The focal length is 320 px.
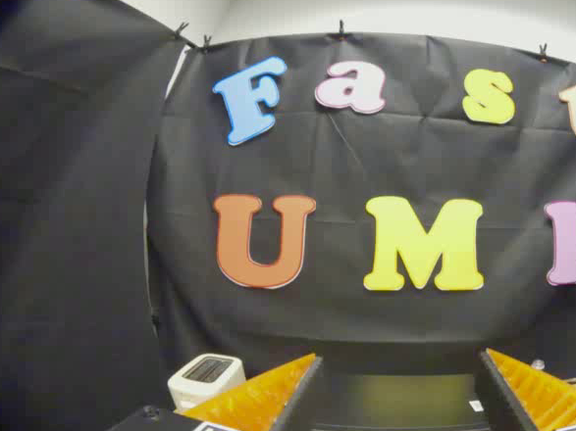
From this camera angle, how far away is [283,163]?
3.155ft

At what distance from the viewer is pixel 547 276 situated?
65.3 cm

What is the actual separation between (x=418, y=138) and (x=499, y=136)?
0.274m

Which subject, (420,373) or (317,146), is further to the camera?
(317,146)

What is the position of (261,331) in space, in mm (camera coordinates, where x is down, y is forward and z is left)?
(372, 856, 97)

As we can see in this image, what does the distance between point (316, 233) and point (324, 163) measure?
242 millimetres

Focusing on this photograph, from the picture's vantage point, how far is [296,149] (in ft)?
3.155

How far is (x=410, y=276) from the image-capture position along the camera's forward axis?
790 millimetres

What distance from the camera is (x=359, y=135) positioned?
0.924m

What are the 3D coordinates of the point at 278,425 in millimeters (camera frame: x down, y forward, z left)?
(77, 83, 11)

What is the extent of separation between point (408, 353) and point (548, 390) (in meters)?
0.792

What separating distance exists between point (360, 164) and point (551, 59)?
982 millimetres

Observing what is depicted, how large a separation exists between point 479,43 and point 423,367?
1.331 metres

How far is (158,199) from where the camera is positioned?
993 mm

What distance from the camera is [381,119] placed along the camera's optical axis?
91.9 cm

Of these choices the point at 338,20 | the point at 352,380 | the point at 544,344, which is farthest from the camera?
the point at 338,20

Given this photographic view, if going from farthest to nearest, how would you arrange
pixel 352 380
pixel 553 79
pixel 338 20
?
1. pixel 338 20
2. pixel 553 79
3. pixel 352 380

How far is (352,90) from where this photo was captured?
964mm

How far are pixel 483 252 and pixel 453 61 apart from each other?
2.596ft

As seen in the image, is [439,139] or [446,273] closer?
[446,273]

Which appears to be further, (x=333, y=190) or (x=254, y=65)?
(x=254, y=65)

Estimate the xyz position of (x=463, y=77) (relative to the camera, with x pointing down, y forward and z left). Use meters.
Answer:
(-0.571, 0.874, -0.554)

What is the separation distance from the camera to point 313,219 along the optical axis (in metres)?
0.897
